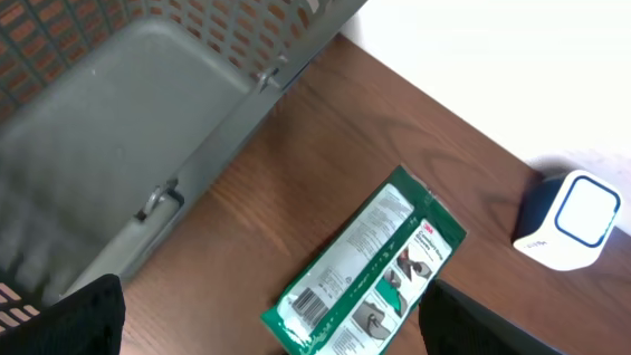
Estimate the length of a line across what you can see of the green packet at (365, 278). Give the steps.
Physical size ≈ 12.9 cm
Edge pixels: (330, 246), (406, 315)
Size in pixels = sqrt((406 - 330)^2 + (315 - 246)^2) = 103 px
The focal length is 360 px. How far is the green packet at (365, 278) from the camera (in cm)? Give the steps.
Distance = focal length * physical size / size in pixels = 360 * 12.9 / 103 = 45.1 cm
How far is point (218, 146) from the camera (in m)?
0.210
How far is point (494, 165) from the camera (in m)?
0.574
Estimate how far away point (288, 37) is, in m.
0.420
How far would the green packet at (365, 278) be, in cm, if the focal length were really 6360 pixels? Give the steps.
Distance = focal length * physical size / size in pixels = 6360 * 12.9 / 103 = 796.5 cm
